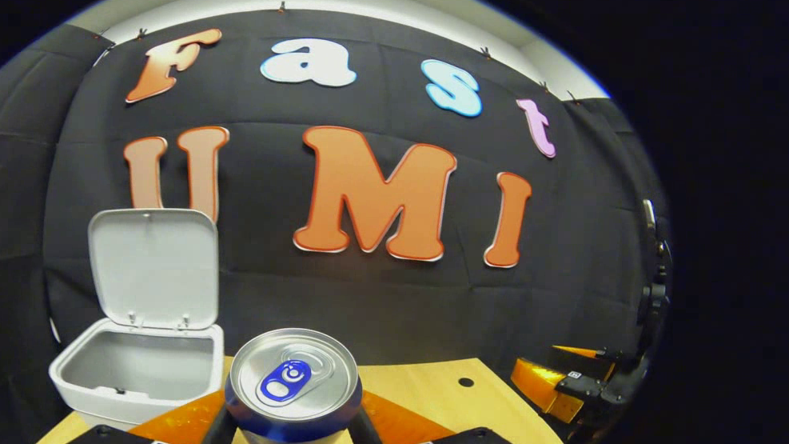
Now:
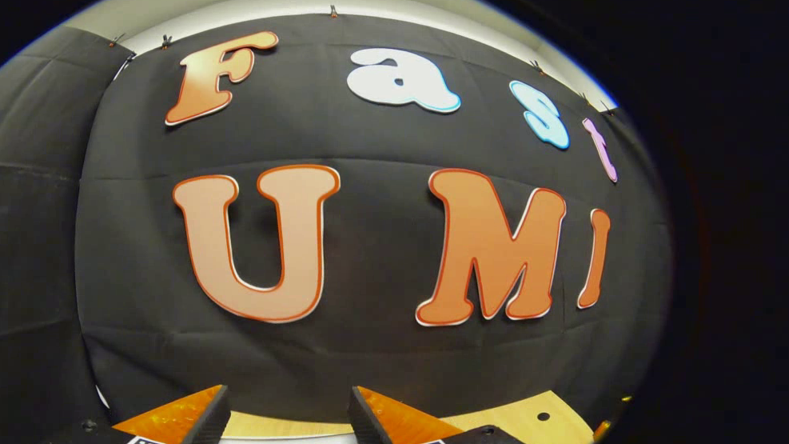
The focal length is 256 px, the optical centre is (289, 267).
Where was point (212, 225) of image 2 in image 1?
[147, 172]
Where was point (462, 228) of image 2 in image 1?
[331, 170]
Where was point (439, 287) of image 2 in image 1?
[312, 217]
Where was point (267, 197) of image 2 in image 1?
[183, 149]
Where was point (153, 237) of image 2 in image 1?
[105, 184]
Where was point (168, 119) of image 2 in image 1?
[128, 98]
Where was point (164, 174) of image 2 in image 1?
[120, 138]
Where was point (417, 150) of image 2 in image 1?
[305, 114]
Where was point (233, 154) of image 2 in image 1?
[169, 121]
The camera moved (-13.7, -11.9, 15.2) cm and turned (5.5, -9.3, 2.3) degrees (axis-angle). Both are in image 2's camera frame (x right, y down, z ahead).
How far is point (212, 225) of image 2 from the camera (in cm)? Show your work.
In image 1: (147, 172)
Lens distortion: too large to triangulate
Estimated depth ~ 50.7 cm
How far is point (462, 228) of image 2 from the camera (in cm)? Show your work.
In image 1: (331, 170)
Lens distortion: too large to triangulate
Estimated depth ~ 38.6 cm
